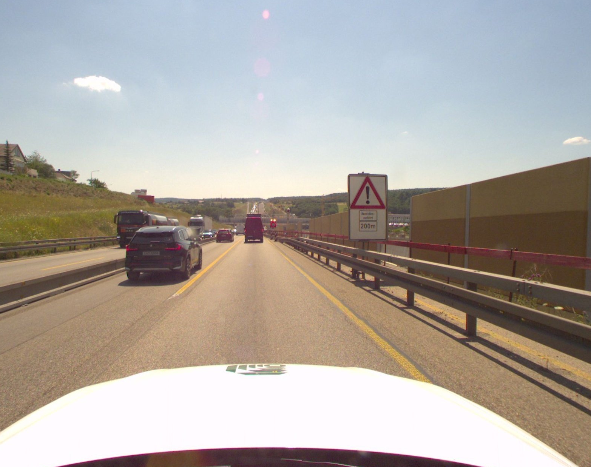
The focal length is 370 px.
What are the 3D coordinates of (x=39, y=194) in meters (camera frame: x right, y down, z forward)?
(-44.08, -6.56, 57.61)

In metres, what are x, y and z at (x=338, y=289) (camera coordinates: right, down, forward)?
(1.00, 1.36, 9.24)

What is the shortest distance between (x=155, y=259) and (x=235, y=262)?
6526 millimetres

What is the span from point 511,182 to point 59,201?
6385cm

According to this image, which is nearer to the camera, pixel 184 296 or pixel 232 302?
pixel 232 302

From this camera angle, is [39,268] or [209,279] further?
[39,268]

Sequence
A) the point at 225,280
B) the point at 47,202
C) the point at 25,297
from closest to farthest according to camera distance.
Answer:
the point at 25,297 < the point at 225,280 < the point at 47,202

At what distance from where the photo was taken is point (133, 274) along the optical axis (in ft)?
33.2

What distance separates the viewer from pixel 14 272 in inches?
498

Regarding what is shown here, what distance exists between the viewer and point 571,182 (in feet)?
33.0

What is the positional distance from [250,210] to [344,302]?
190ft

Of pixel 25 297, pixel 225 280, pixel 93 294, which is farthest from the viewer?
pixel 225 280

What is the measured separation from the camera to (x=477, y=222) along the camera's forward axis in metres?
13.9

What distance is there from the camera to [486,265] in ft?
44.0

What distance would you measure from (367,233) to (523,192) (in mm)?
4639

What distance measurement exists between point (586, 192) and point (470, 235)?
4.82m

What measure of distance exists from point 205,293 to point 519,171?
985cm

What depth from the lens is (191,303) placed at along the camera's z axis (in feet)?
23.7

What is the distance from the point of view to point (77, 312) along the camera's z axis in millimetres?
6374

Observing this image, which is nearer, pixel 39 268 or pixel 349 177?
pixel 349 177

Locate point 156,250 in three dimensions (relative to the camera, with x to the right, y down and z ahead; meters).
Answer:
(-3.86, 0.46, 9.63)

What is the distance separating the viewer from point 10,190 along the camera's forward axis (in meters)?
51.7

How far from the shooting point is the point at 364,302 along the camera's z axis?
7.65 metres
